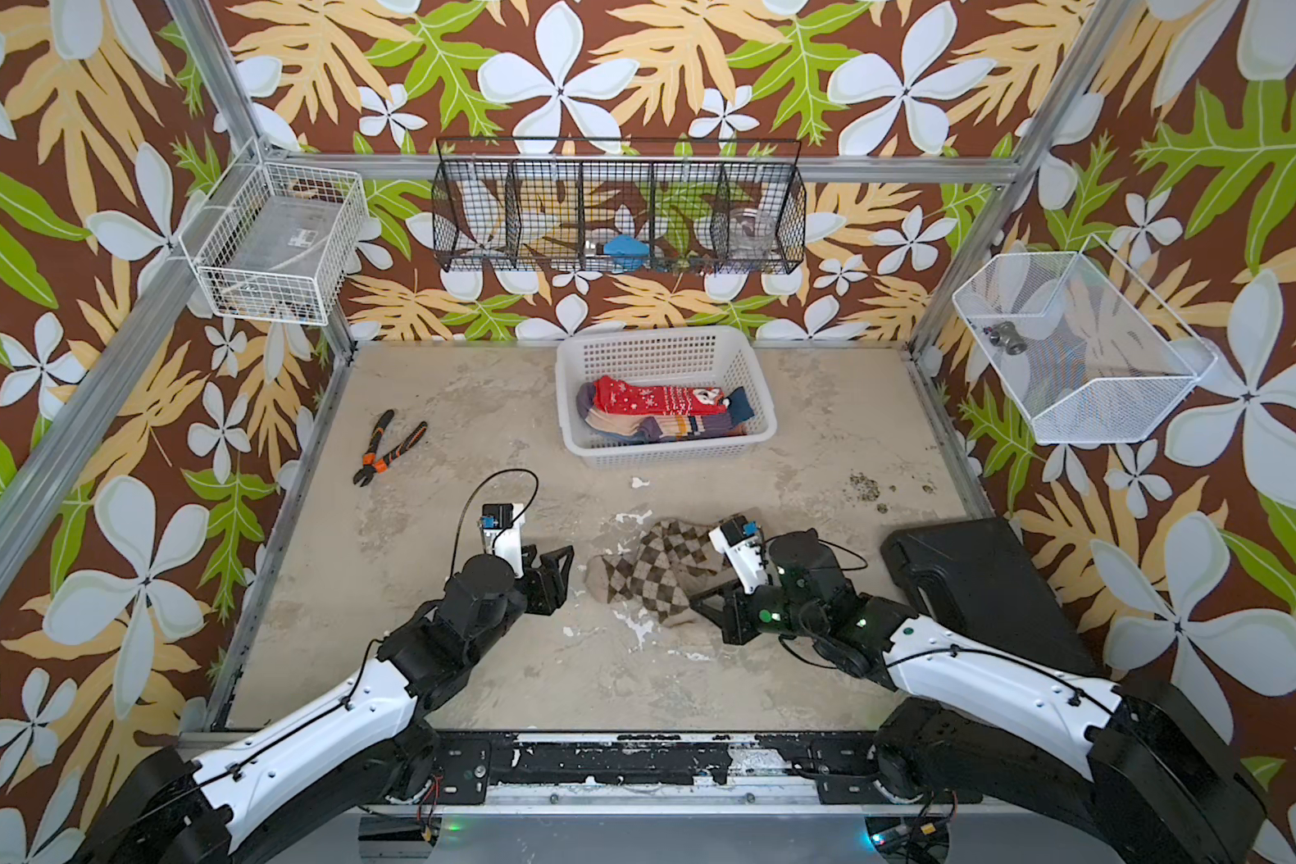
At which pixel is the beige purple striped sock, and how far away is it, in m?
(732, 420), 1.049 m
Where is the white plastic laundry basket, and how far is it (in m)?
(668, 390), 1.099 m
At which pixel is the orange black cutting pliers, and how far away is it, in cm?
(372, 464), 103.4 cm
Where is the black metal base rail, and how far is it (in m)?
(842, 768), 0.754 m
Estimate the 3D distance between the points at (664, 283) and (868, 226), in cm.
37.2
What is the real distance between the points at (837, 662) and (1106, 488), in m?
0.475
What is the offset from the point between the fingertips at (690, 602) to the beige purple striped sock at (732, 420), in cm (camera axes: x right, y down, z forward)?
10.6, -24.2, 22.6
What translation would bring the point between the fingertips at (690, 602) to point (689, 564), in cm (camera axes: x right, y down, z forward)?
1.3, -2.7, 9.3
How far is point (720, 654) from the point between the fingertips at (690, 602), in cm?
10.0
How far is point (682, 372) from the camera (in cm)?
115.8
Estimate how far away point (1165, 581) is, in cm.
71.1
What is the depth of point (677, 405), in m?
1.050
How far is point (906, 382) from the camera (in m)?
1.184
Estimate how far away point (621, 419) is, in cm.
106.5
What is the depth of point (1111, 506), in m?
0.793
